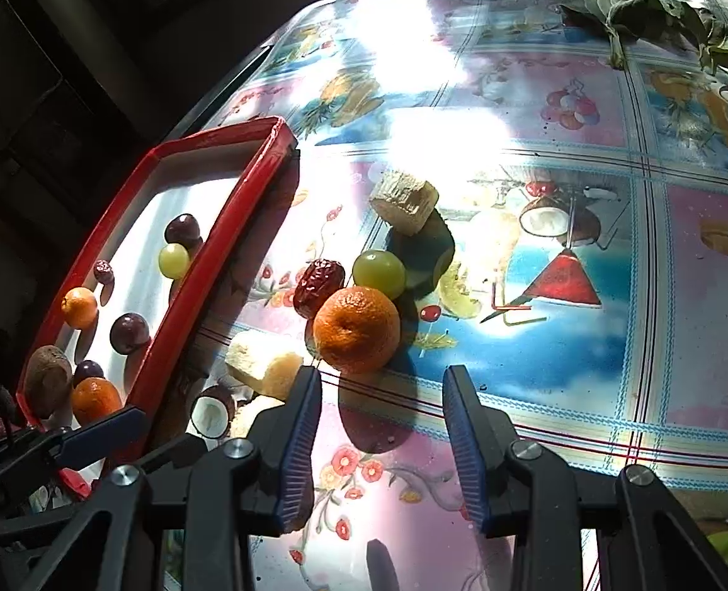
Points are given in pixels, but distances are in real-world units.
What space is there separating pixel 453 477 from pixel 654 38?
1.255ft

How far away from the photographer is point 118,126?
1.421 meters

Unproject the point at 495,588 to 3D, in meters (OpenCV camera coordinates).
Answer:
(0.045, 0.105, 0.103)

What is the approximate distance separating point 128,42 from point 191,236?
1.893 meters

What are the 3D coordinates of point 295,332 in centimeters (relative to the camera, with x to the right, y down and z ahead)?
(-3.5, 1.9, 19.6)

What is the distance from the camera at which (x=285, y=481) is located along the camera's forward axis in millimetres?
74

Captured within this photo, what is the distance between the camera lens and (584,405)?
4.95 inches

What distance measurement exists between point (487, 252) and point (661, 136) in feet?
0.460

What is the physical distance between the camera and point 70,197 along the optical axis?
127.8 centimetres

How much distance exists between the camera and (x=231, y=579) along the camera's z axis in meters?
0.046

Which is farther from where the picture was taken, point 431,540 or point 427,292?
point 427,292

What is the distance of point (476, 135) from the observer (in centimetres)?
21.9

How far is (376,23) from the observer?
0.380 m

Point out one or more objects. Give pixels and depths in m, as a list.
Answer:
- orange [357,328]: 0.147 m

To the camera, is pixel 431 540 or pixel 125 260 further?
pixel 125 260

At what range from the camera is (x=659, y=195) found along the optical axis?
0.151 m

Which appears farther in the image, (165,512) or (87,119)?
(87,119)

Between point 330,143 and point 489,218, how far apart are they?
144 millimetres
